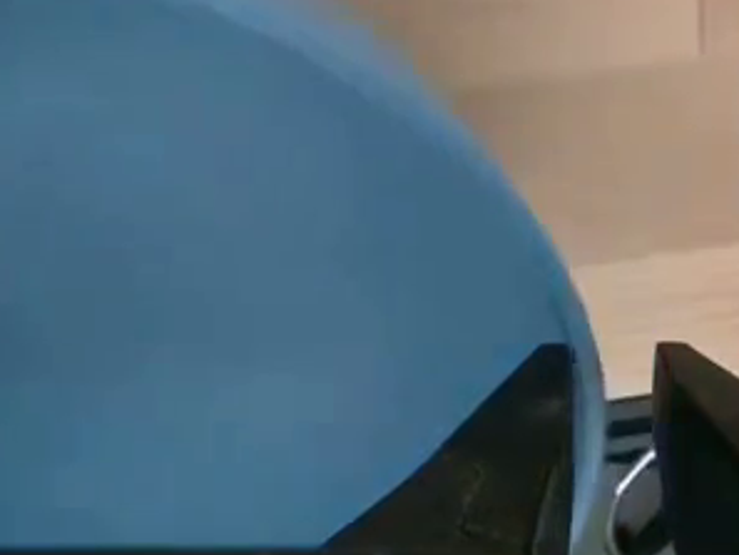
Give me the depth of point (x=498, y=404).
83 millimetres or so.
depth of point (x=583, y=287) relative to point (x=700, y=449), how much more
It's 105 millimetres farther away.
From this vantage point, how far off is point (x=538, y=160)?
The camera is 164 millimetres from point (x=538, y=160).
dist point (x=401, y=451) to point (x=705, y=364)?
They're about 74 millimetres apart.
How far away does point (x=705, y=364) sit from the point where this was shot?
About 91 millimetres.
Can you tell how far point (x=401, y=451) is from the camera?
It's about 153 millimetres away.
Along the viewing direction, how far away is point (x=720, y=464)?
72 millimetres.
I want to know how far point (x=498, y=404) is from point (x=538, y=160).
91 millimetres or so.
